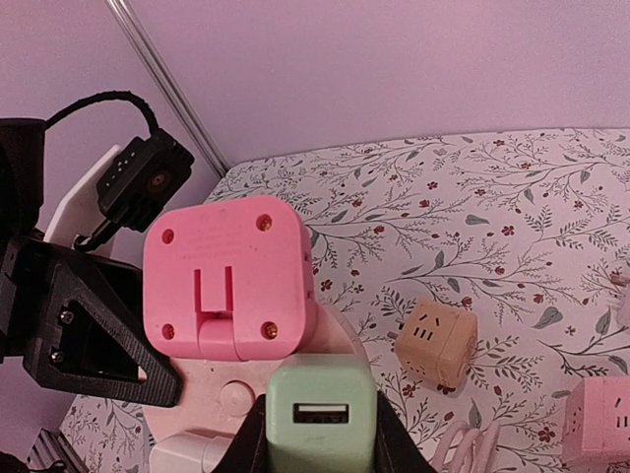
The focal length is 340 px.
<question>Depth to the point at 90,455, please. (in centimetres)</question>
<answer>34.6 centimetres.</answer>
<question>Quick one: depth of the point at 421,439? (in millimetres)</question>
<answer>I'd estimate 245 millimetres.</answer>
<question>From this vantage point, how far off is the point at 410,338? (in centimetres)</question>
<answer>Close to 26.3 centimetres.</answer>
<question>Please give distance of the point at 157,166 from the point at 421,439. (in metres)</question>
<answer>I'd say 0.288 metres.</answer>
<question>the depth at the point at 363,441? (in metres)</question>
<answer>Somewhere near 0.070 metres.</answer>
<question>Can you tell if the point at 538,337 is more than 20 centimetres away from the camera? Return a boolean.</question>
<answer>True</answer>
